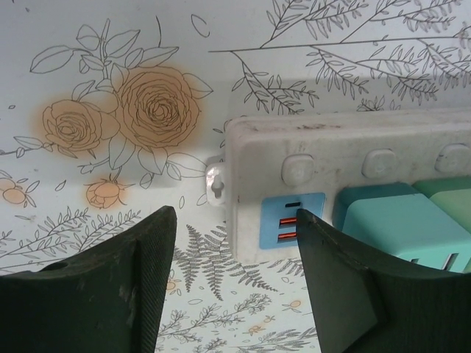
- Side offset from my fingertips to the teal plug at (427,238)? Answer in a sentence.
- To line the gripper up with the teal plug at (427,238), it needs to move 0.079 metres right.
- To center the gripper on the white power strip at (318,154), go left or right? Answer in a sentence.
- Relative to my fingers, the white power strip at (318,154) is on my right.
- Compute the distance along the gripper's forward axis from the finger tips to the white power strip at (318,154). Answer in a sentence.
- Projected onto the approach axis, the distance from the fingertips to the white power strip at (318,154) comes to 0.014 metres.
